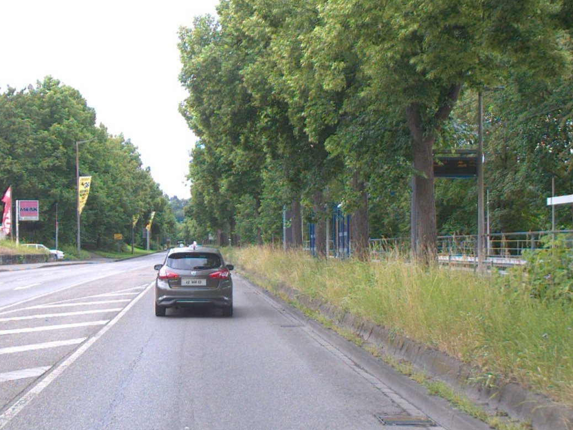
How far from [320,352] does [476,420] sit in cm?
599

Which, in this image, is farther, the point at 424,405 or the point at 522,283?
the point at 522,283

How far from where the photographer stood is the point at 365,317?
14.6 metres

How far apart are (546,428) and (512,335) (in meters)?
1.40

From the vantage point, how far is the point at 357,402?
9.09m

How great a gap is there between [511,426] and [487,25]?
337 inches

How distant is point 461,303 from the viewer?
10.4 meters

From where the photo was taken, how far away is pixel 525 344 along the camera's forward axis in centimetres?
786

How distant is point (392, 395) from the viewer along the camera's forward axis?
31.4ft

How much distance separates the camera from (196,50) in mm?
26726

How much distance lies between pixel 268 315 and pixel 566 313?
13087mm

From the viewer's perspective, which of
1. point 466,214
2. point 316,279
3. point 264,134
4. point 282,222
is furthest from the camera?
point 466,214

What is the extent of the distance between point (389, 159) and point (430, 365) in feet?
29.6

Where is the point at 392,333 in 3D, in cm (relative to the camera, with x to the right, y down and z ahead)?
(149, 160, 1269)

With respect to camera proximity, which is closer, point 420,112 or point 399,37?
point 399,37

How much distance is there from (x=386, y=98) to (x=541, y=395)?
8.84 metres

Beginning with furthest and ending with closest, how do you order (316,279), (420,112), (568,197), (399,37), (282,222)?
(282,222)
(568,197)
(316,279)
(420,112)
(399,37)

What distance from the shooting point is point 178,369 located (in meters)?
11.2

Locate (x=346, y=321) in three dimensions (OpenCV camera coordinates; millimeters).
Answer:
(1084, 1850, 16221)

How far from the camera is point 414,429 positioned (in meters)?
7.72

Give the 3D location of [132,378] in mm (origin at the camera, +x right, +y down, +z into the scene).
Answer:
(-1819, 1840, 10352)

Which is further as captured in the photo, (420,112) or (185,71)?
(185,71)

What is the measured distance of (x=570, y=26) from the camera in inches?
492
